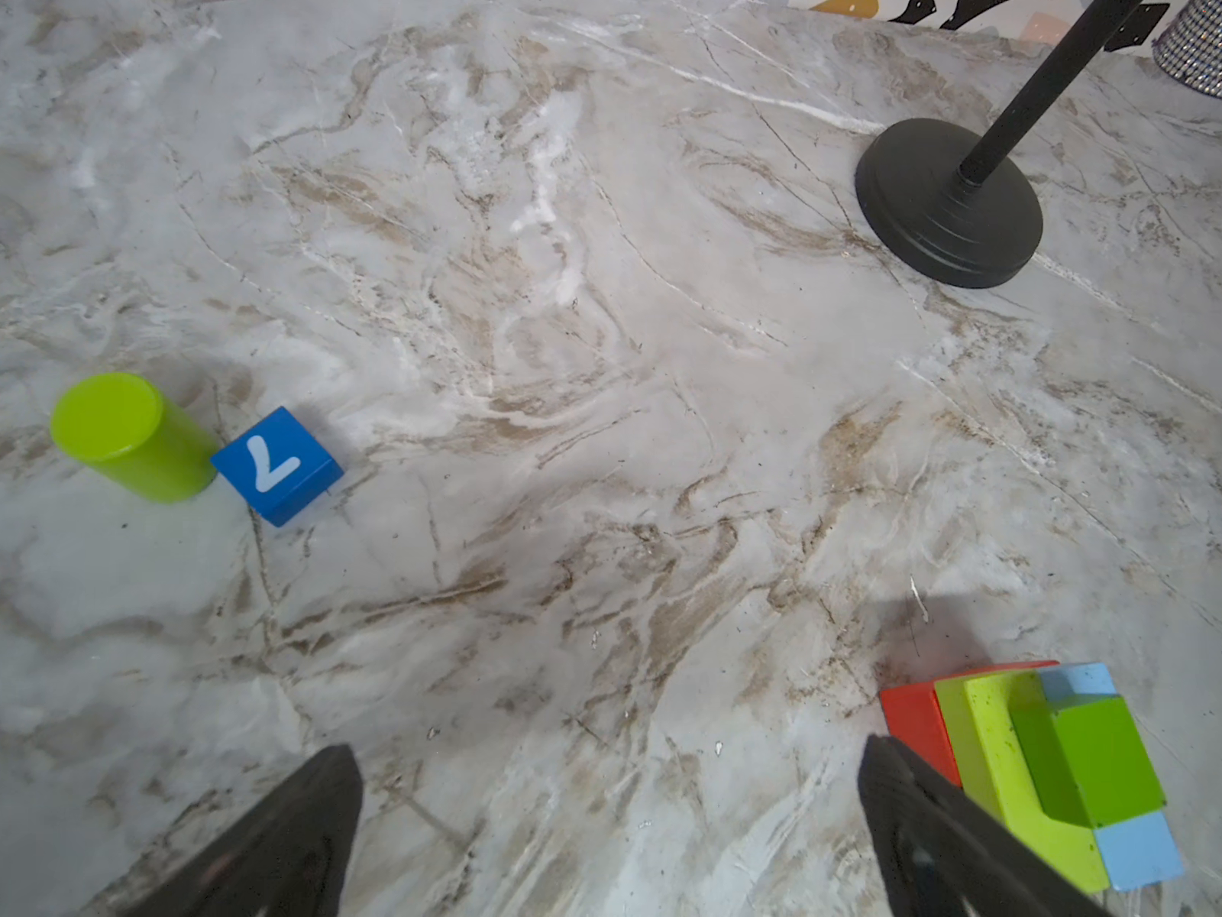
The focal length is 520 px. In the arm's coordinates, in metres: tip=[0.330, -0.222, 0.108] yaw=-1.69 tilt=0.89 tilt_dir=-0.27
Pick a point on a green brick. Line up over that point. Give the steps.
Green brick: pixel (1098, 788)
Going straight down, the gripper lands at: (559, 754)
Error right in the image ≈ 0.152 m
Error up in the image ≈ -0.009 m
Image right, in the arm's axes = (cos(yaw), sin(yaw)) = (cos(-1.69), sin(-1.69)) = (-0.119, -0.993)
Image up, in the arm's axes = (-sin(yaw), cos(yaw)) = (0.993, -0.119)
Move = error right · image right + error up · image up = 0.152 · (-0.119, -0.993) + (-0.009) · (0.993, -0.119) = (-0.027, -0.150) m
Goal = tip + move = (0.330, -0.222) + (-0.027, -0.150) = (0.303, -0.372) m
Distance to move = √((-0.027)² + (-0.150)²) = 0.152 m
Lined up before moving (within 0.02 m)? 0.152 ≥ 0.02, so no
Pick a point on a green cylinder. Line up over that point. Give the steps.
Green cylinder: pixel (121, 428)
Going straight down, the gripper lands at: (559, 754)
Error right in the image ≈ -0.143 m
Error up in the image ≈ 0.091 m
Image right, in the arm's axes = (cos(yaw), sin(yaw)) = (cos(-1.69), sin(-1.69)) = (-0.119, -0.993)
Image up, in the arm's axes = (-sin(yaw), cos(yaw)) = (0.993, -0.119)
Move = error right · image right + error up · image up = -0.143 · (-0.119, -0.993) + 0.091 · (0.993, -0.119) = (0.107, 0.131) m
Goal = tip + move = (0.330, -0.222) + (0.107, 0.131) = (0.437, -0.091) m
Distance to move = √(0.107² + 0.131²) = 0.169 m
Lined up before moving (within 0.02 m)? 0.169 ≥ 0.02, so no
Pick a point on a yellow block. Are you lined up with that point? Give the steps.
Yellow block: pixel (976, 698)
Going straight down, the gripper lands at: (559, 754)
Error right in the image ≈ 0.132 m
Error up in the image ≈ 0.015 m
Image right, in the arm's axes = (cos(yaw), sin(yaw)) = (cos(-1.69), sin(-1.69)) = (-0.119, -0.993)
Image up, in the arm's axes = (-sin(yaw), cos(yaw)) = (0.993, -0.119)
Move = error right · image right + error up · image up = 0.132 · (-0.119, -0.993) + 0.015 · (0.993, -0.119) = (-0.001, -0.133) m
Goal = tip + move = (0.330, -0.222) + (-0.001, -0.133) = (0.329, -0.355) m
Distance to move = √((-0.001)² + (-0.133)²) = 0.133 m
Lined up (within 0.02 m)? 0.133 ≥ 0.02, so no
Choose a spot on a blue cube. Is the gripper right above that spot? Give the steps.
Blue cube: pixel (279, 466)
Going straight down, the gripper lands at: (559, 754)
Error right in the image ≈ -0.107 m
Error up in the image ≈ 0.091 m
Image right, in the arm's axes = (cos(yaw), sin(yaw)) = (cos(-1.69), sin(-1.69)) = (-0.119, -0.993)
Image up, in the arm's axes = (-sin(yaw), cos(yaw)) = (0.993, -0.119)
Move = error right · image right + error up · image up = -0.107 · (-0.119, -0.993) + 0.091 · (0.993, -0.119) = (0.103, 0.095) m
Goal = tip + move = (0.330, -0.222) + (0.103, 0.095) = (0.433, -0.127) m
Distance to move = √(0.103² + 0.095²) = 0.140 m
Lined up (within 0.02 m)? 0.140 ≥ 0.02, so no
